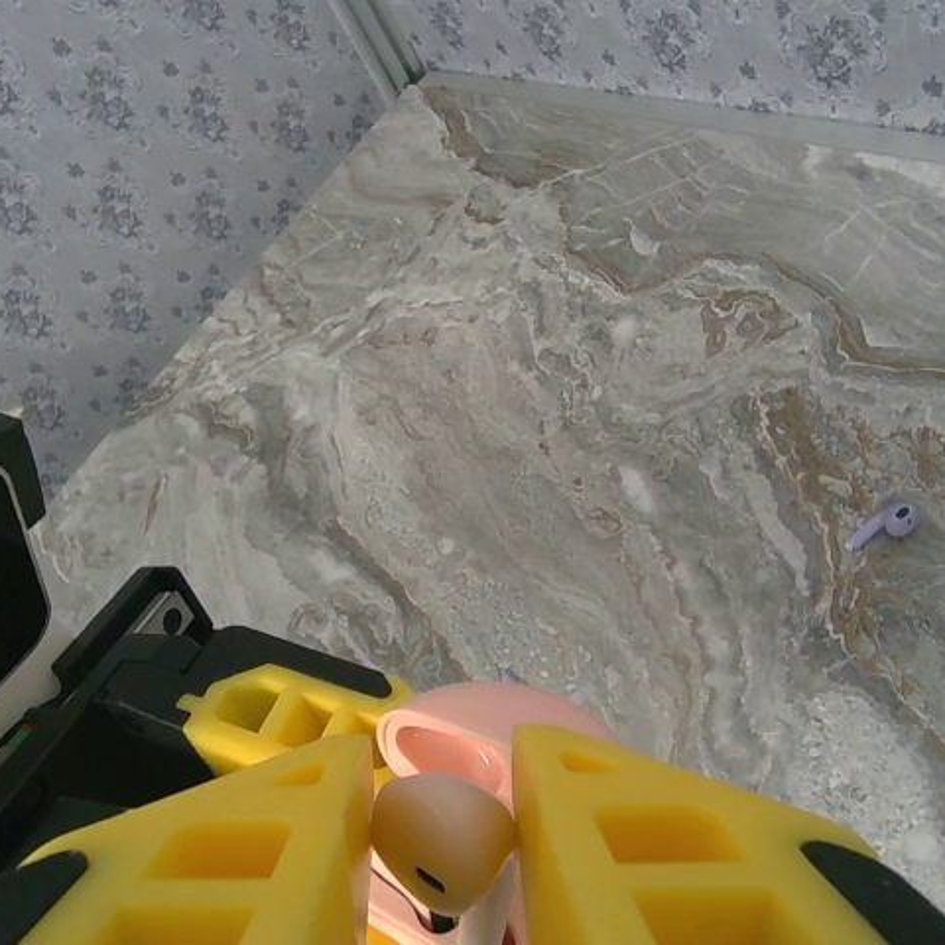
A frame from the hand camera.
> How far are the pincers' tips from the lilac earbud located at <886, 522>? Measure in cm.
32.2 cm
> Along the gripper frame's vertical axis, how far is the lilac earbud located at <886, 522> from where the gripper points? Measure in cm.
9.5 cm down
